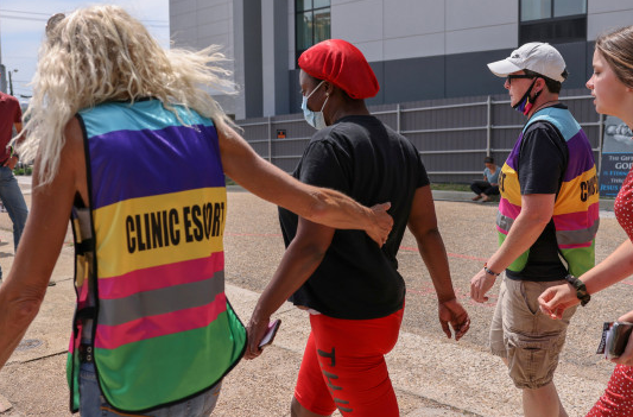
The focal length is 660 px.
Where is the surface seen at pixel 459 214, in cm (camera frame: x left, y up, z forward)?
(-287, -12, 1324)

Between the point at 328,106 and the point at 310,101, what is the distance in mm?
95

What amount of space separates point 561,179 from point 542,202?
0.59 feet

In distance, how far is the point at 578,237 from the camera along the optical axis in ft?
9.66

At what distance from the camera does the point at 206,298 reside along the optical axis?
70.4 inches

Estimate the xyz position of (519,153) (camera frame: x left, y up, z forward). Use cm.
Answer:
(-93, 25, 298)

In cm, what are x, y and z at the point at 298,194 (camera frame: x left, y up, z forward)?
(5, 4, 203)

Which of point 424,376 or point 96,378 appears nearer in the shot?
point 96,378

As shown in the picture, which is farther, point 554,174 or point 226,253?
point 226,253

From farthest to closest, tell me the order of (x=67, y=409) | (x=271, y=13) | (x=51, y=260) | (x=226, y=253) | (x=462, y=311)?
(x=271, y=13)
(x=226, y=253)
(x=67, y=409)
(x=462, y=311)
(x=51, y=260)

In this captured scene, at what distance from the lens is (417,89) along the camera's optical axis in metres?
24.1

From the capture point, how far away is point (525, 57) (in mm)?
3104

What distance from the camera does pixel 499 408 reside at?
378 cm

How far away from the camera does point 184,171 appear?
1.73 m

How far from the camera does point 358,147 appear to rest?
93.1 inches

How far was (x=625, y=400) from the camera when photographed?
2.00 metres

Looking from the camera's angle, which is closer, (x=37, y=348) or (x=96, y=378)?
(x=96, y=378)

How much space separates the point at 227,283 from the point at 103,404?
5.42 metres

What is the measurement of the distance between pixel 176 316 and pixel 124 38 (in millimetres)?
755

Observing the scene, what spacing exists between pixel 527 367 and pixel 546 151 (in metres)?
0.96

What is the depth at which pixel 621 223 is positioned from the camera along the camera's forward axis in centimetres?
212

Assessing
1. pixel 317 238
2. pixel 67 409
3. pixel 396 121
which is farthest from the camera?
pixel 396 121

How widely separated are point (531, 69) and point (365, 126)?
1.13 m
